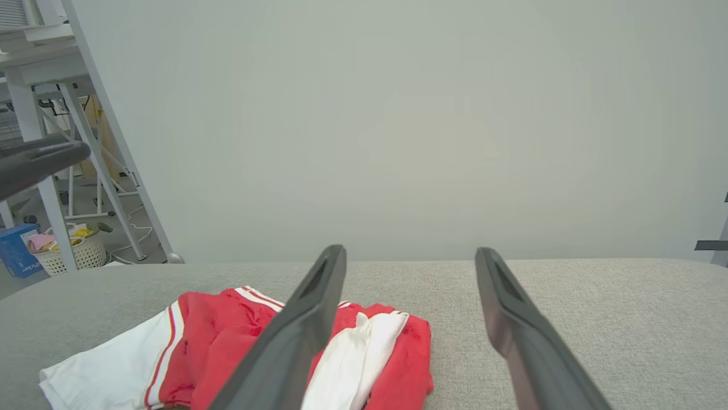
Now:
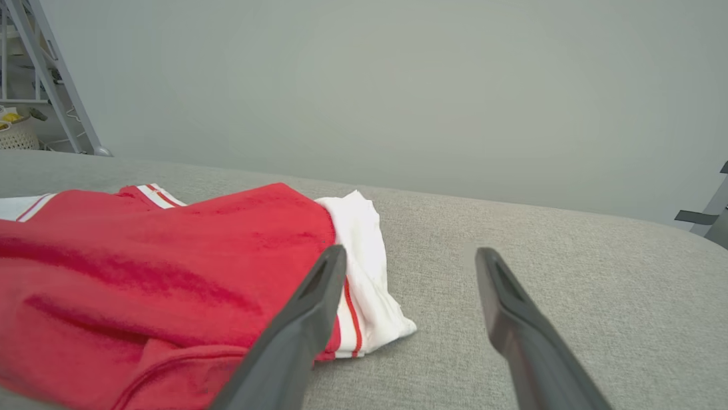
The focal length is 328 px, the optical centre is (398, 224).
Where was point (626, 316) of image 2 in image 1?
[653, 347]
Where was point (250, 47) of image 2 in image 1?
[299, 159]
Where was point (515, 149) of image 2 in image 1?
[532, 209]
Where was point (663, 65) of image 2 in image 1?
[645, 123]
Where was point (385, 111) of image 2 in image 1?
[415, 193]
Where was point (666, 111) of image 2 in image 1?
[659, 159]
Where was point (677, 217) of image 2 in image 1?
[696, 247]
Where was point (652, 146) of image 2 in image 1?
[655, 189]
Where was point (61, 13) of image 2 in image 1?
[143, 150]
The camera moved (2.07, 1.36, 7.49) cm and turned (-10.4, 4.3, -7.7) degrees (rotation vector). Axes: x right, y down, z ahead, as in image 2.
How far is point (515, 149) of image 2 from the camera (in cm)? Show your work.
In image 1: (532, 209)
Lens distortion: small
Without the rotation = (532, 209) rotated by (10.4, -4.3, 7.7) degrees = (511, 166)
Disparity in y = 166 - 149 = 17 px
Pixels from centre = 166 - 224 = -58 px
Depth = (focal length * move down - pixels from centre * move ahead) / disparity = (328 * 1.36 - (-58) * 7.49) / 17 = (446.08 - (-434.42)) / 17 = 880.5 / 17 = 51.8 cm
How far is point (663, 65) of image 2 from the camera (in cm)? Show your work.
In image 1: (645, 123)
Lens distortion: too large to triangulate
Depth ≈ 41.3 cm
